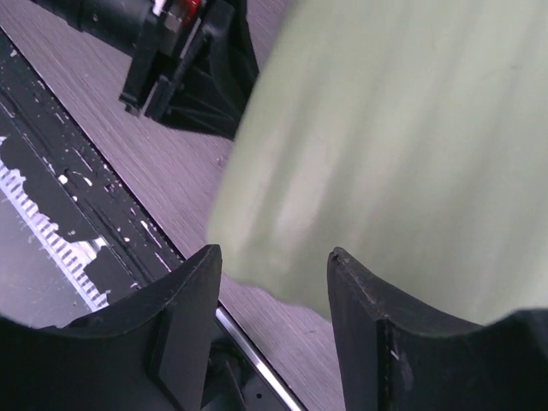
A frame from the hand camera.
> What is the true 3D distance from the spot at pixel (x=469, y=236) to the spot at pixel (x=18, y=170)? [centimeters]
51.4 centimeters
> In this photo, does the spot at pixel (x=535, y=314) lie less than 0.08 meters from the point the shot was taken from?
yes
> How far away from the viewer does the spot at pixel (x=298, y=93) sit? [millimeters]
188 millimeters
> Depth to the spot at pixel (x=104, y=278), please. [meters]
0.452 meters
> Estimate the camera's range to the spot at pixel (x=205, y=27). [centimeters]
18.4 centimeters
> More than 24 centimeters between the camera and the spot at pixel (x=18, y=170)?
yes
